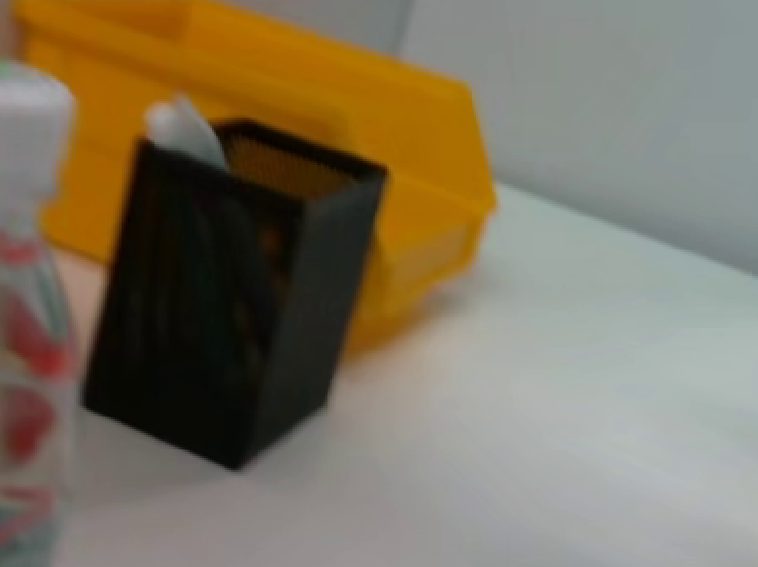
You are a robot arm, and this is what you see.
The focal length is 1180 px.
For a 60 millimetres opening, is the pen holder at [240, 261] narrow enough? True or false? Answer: False.
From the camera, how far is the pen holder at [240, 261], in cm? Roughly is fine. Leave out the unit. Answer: 43
